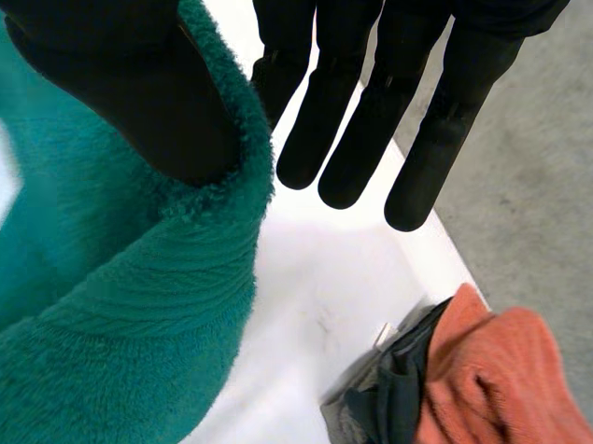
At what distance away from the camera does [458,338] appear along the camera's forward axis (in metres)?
0.339

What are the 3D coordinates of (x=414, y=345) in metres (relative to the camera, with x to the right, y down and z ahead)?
(0.102, 0.108, 0.320)

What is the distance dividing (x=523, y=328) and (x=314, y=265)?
0.666ft

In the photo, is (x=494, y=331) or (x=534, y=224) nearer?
(x=494, y=331)

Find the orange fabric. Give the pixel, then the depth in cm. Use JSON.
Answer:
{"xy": [501, 381], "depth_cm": 23.3}

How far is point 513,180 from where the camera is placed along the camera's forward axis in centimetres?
57.0

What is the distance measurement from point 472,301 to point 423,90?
39.0 centimetres

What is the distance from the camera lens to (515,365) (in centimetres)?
27.3

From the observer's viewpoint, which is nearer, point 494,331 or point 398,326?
point 494,331

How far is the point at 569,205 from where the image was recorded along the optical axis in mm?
534

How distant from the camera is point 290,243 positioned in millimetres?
376

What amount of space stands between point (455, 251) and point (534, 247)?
4.66 inches

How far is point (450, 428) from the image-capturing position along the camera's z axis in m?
0.251

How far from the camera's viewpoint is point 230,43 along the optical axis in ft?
1.484

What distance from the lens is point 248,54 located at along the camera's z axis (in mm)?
469

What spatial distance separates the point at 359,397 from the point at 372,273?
0.183 metres

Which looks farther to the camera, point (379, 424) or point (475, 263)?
point (475, 263)

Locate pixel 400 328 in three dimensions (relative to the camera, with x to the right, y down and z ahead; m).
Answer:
(0.122, 0.126, 0.436)
